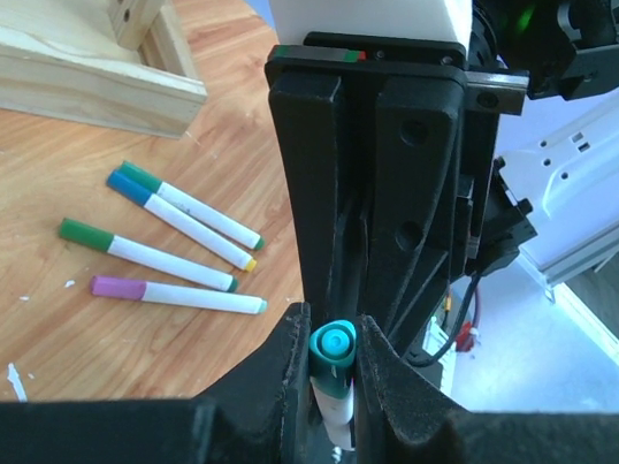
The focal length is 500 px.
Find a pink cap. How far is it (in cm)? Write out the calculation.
Position in the image: (123, 288)
Edge pixels: (91, 284), (144, 290)
Span in pixels = sqrt((144 - 91)**2 + (290 - 284)**2) = 53 px
Actual span ~ 3.1 cm
Depth = focal length * actual span / span in pixels = 500 * 3.1 / 53 = 29.2 cm
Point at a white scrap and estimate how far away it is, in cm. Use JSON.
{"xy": [12, 369], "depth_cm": 25.0}
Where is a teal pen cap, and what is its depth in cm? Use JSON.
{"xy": [334, 337], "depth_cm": 12.1}
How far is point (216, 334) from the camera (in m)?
0.342
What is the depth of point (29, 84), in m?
0.319
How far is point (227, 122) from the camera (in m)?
0.479
